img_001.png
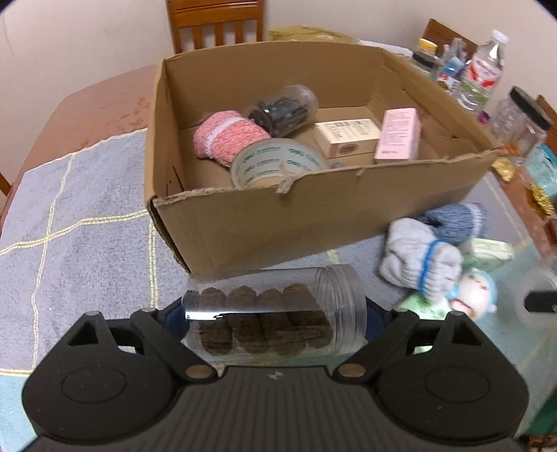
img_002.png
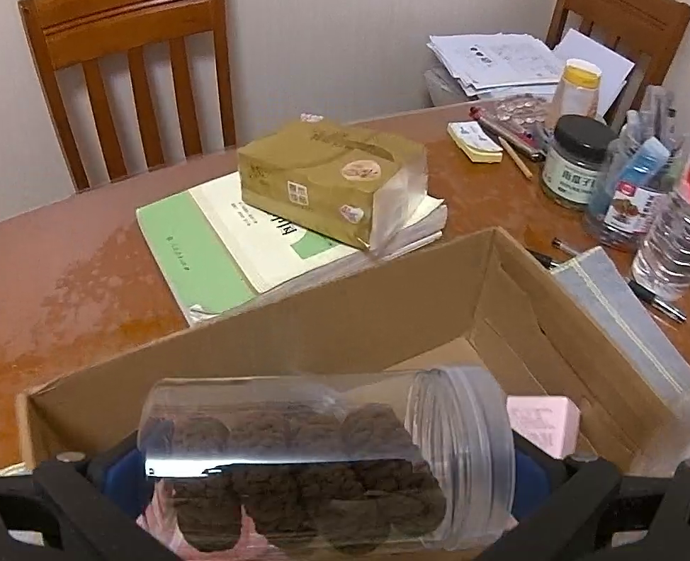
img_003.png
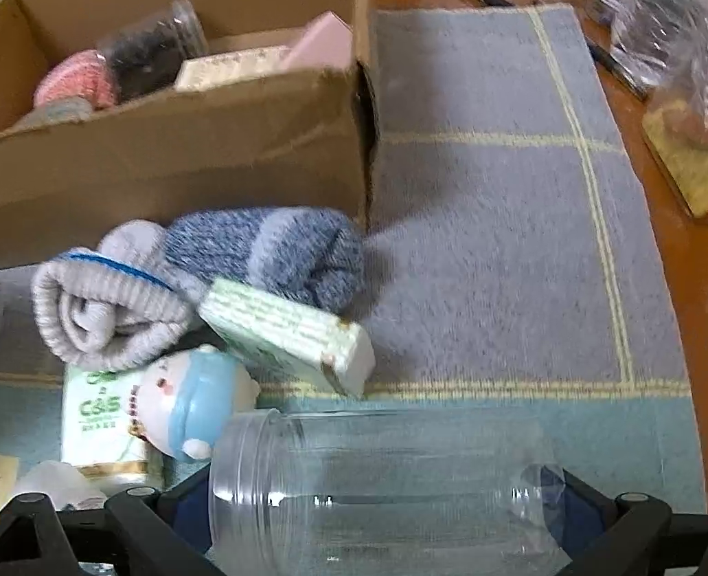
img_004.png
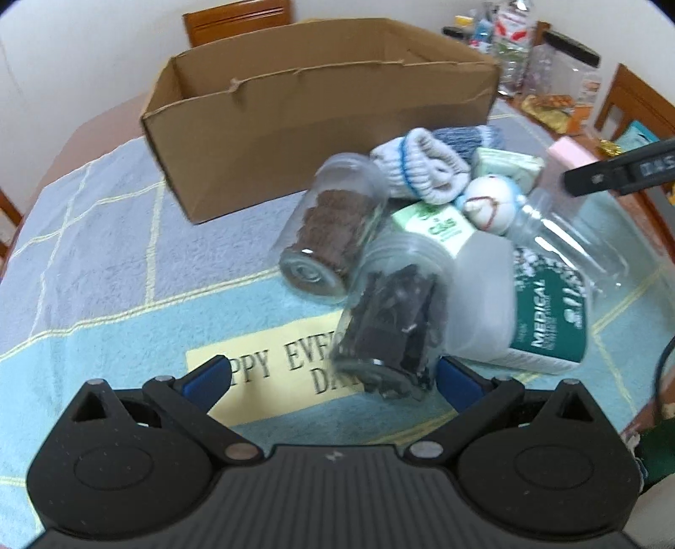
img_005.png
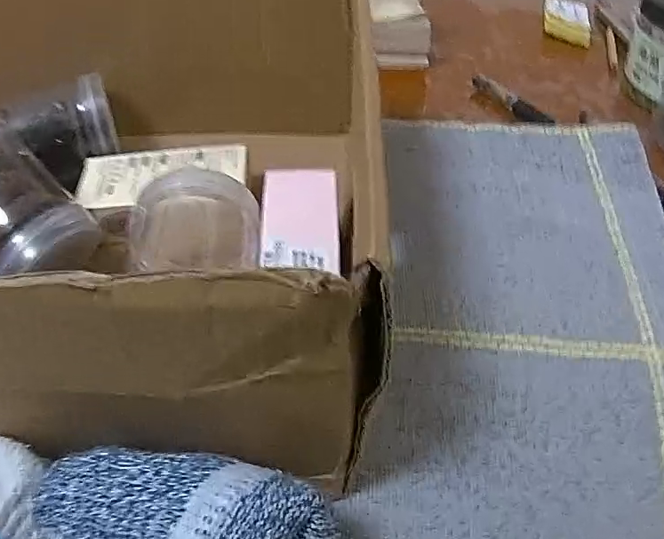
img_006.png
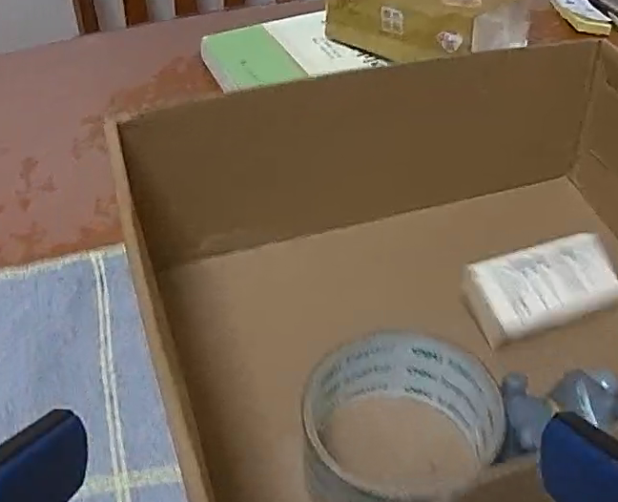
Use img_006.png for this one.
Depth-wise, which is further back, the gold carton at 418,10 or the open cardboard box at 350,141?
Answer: The gold carton.
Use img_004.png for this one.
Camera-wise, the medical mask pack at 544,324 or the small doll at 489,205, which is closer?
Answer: The medical mask pack.
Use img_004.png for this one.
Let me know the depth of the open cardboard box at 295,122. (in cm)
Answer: 17.6 centimeters.
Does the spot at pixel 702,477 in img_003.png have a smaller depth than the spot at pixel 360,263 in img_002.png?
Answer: Yes.
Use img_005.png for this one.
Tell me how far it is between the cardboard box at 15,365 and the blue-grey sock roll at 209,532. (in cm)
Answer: 6.1 centimeters.
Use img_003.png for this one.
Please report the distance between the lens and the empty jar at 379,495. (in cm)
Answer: 11.0 centimeters.
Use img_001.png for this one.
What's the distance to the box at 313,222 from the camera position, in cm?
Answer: 14.5 centimeters.
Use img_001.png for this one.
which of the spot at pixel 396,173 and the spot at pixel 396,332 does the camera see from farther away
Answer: The spot at pixel 396,173.
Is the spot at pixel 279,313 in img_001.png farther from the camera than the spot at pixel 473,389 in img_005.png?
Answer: No.
